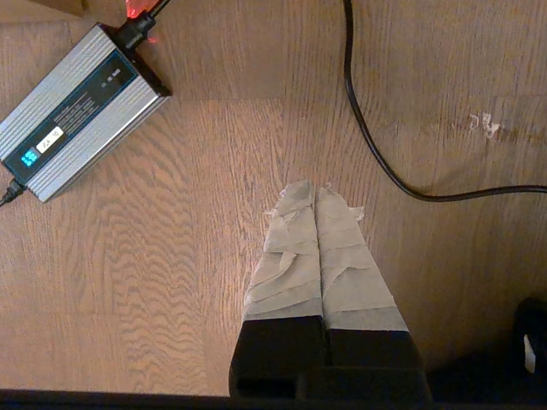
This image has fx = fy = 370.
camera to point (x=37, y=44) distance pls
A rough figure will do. 46 centimetres
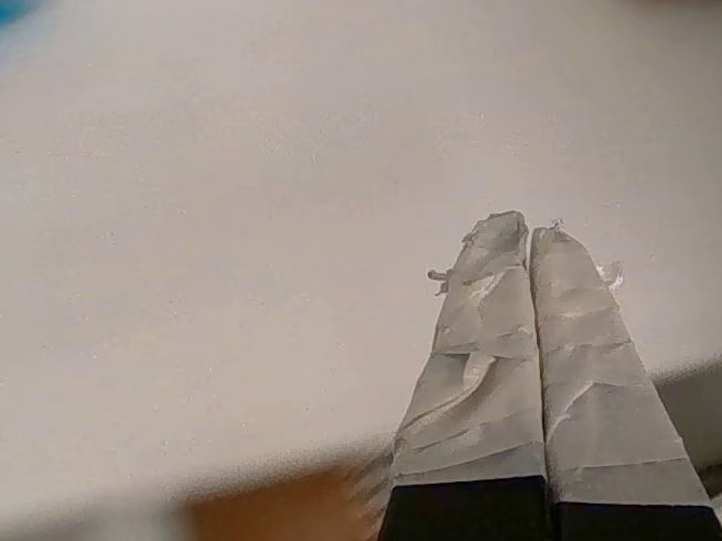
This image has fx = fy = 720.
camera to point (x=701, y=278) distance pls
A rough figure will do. 49 centimetres
